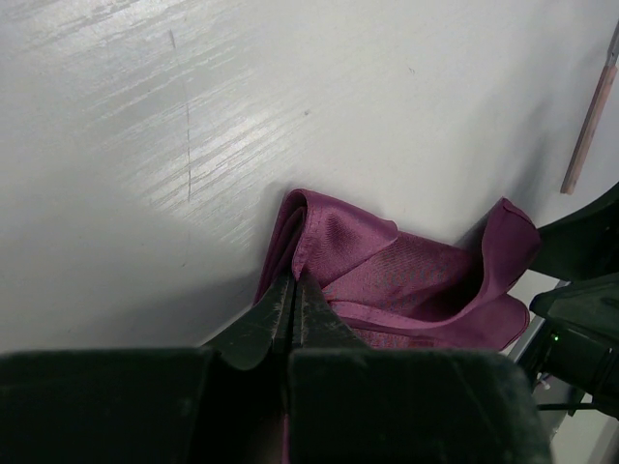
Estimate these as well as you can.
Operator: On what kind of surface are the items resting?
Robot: The items are resting on a smooth, pale grey or whitish surface with visible scratches and scuff marks.
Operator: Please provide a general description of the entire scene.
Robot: A folded and rumpled burgundy cloth lies on a pale, scuffed surface, with dark gripper fingers positioned over it at the bottom of the view. Further black mechanical parts are visible on the right, near another portion of the cloth. A thin utensil or tool with a pinkish-brown handle rests in the upper right corner.
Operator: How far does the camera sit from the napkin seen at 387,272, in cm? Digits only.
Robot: 19.0
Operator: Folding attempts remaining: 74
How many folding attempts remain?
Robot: 74 folding attempts
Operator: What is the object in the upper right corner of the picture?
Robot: It is a slender utensil or tool with a pinkish-brown handle and a metallic part that is cut off by the edge of the picture.
